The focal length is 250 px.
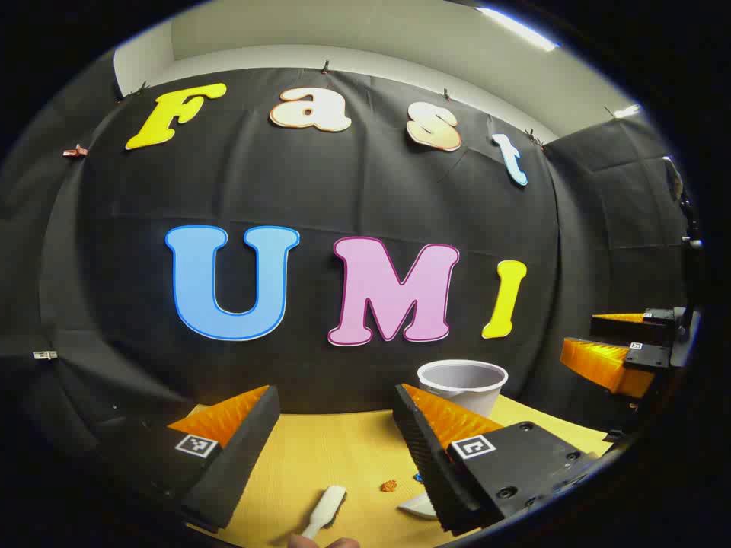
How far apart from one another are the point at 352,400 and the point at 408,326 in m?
0.274

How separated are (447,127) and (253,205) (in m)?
0.623

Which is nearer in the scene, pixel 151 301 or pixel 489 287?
pixel 151 301

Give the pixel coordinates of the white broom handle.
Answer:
(325,511)

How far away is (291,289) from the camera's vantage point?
19.84 inches

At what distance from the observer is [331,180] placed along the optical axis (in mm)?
508

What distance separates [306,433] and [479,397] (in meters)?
0.449

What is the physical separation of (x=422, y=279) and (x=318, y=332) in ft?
0.931

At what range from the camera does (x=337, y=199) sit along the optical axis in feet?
1.686

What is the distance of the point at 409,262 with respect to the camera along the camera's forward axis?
0.571m

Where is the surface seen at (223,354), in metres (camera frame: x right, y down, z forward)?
(-0.324, 0.214, 0.466)

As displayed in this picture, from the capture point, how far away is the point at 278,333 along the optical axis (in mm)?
503

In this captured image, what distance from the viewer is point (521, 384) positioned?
75.6 centimetres

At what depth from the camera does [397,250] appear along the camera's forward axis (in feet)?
1.843

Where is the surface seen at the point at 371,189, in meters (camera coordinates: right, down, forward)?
(0.018, -0.221, 0.536)

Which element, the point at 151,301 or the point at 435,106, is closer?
the point at 151,301

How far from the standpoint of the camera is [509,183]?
66.9 centimetres

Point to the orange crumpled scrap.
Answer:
(388, 485)

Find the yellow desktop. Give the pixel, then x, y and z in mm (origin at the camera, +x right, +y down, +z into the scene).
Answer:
(333,449), at (-59, 493, 452)
